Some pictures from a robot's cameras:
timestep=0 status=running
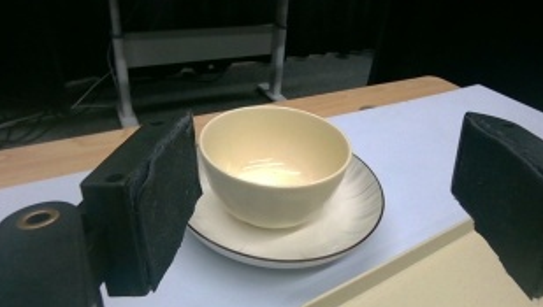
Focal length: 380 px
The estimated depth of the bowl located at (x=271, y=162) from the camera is 1.2 feet.
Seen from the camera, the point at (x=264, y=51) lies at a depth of 6.3 feet.
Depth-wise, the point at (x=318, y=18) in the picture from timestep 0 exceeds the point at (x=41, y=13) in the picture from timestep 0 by 3.3 feet.
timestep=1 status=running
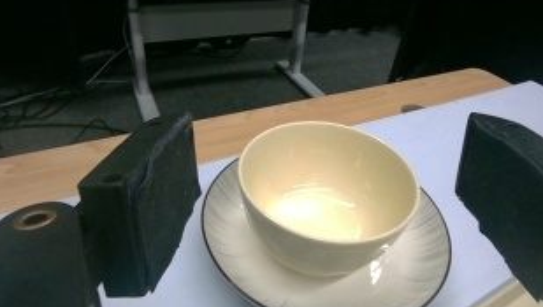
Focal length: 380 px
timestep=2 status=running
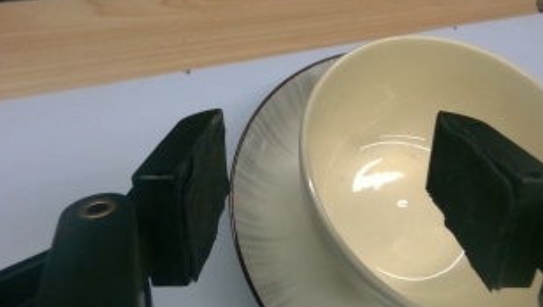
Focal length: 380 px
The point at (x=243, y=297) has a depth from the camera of 0.6 feet.
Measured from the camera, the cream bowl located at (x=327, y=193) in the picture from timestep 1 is 1.0 feet away.
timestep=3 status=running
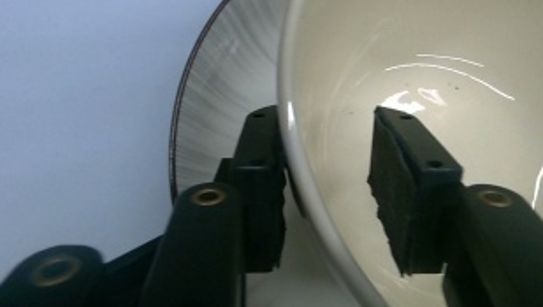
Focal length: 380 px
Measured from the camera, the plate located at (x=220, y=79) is 0.4 feet away.
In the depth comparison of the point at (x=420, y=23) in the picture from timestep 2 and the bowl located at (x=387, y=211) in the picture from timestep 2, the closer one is the bowl located at (x=387, y=211) in the picture from timestep 2.
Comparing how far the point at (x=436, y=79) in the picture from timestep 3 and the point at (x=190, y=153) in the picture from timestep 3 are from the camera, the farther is the point at (x=436, y=79) in the picture from timestep 3.
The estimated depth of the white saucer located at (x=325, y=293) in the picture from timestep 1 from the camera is 0.8 feet.
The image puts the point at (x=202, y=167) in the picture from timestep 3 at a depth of 0.4 feet.
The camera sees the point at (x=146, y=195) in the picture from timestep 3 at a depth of 0.4 feet.
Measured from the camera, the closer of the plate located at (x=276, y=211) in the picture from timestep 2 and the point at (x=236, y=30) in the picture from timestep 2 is the plate located at (x=276, y=211) in the picture from timestep 2.
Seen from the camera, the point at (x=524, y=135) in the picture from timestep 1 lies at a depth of 0.3 feet.
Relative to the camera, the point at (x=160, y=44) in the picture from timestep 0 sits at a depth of 5.5 feet.
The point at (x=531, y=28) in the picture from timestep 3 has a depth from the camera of 0.4 feet.
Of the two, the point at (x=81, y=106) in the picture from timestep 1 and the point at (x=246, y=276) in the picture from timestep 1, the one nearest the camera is the point at (x=246, y=276) in the picture from timestep 1.
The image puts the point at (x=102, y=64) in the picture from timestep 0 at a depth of 6.2 feet.
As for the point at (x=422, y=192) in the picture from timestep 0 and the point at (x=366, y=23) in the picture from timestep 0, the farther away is the point at (x=366, y=23) in the picture from timestep 0.
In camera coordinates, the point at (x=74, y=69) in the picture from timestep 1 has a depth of 5.2 feet.
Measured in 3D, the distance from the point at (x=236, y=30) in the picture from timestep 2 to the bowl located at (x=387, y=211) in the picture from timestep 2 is 0.6 feet.
